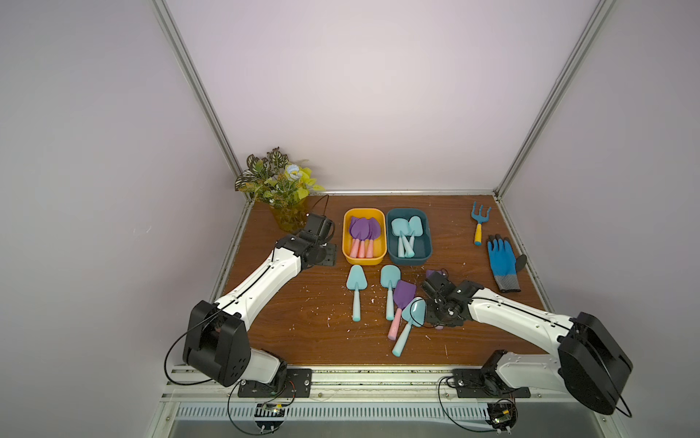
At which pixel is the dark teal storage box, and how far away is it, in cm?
(423, 248), 102.7 cm
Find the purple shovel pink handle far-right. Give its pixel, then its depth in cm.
(373, 226), 109.0 cm
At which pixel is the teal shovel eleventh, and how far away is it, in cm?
(415, 222), 108.9 cm
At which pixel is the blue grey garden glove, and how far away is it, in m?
(506, 265), 0.979 m
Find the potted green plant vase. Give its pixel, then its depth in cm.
(286, 187), 99.0 cm
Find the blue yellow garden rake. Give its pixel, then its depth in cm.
(479, 218), 112.7 cm
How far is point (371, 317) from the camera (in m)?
0.87
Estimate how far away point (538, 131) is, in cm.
97.6
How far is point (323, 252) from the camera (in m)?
0.74
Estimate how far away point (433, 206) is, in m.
1.19
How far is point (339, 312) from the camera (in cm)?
88.2
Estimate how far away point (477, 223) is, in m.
1.10
